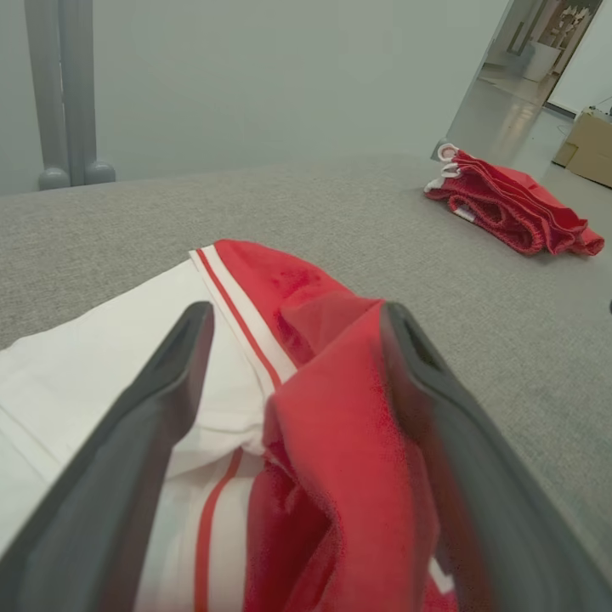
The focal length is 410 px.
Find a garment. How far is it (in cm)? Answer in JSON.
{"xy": [490, 194], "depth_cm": 40.2}
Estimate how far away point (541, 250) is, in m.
0.42
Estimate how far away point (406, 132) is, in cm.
104.2
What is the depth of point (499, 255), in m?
0.38
